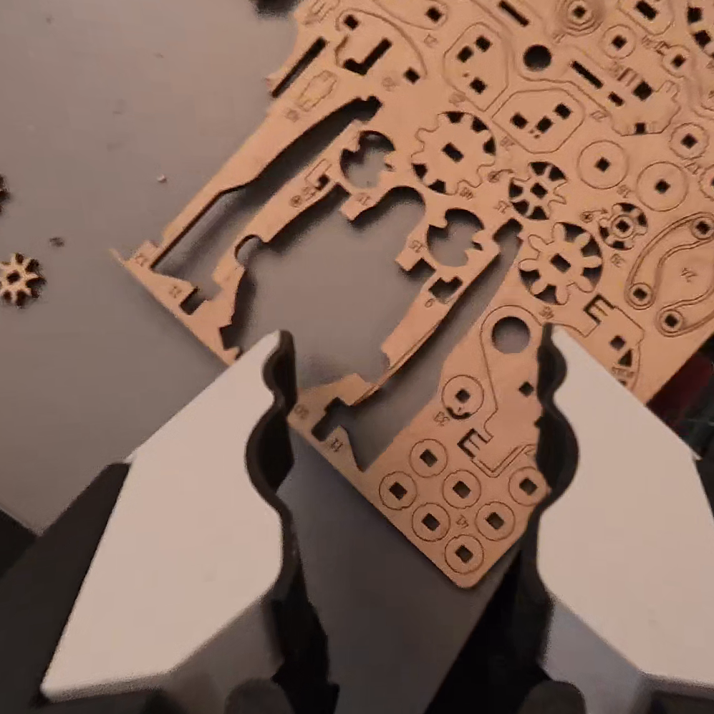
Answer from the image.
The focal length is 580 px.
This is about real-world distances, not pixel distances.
Between the spot at x=223, y=361 and the spot at x=212, y=147, the distance is 6.4 centimeters.
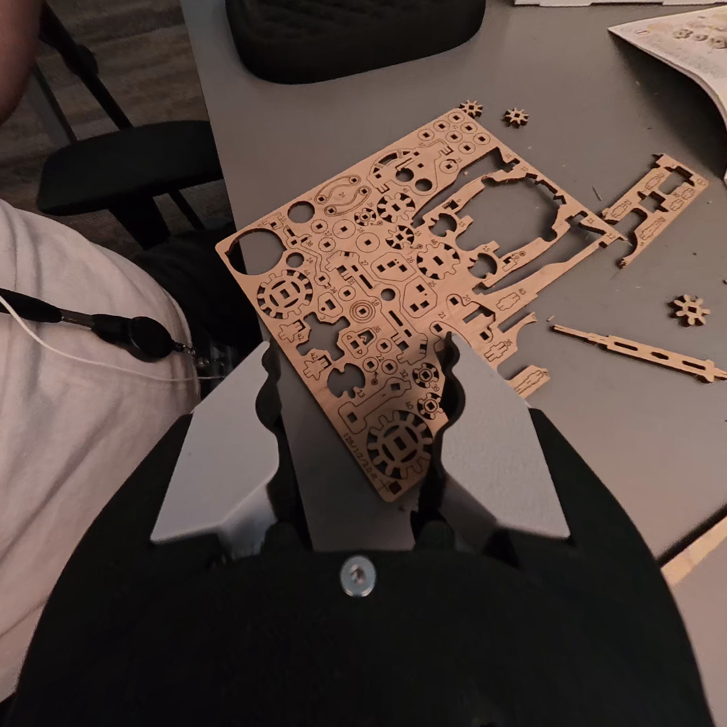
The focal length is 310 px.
Between the spot at x=368, y=498 and the spot at x=479, y=94, the distance is 26.5 centimeters.
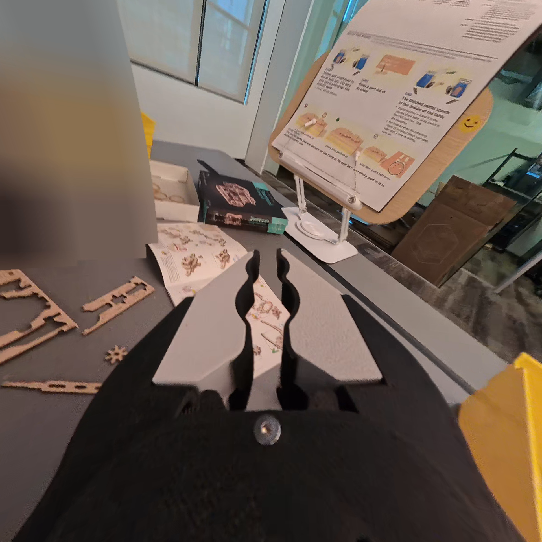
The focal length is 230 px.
Between the spot at x=512, y=288 and the spot at x=242, y=47, the distance is 490.5 centimeters.
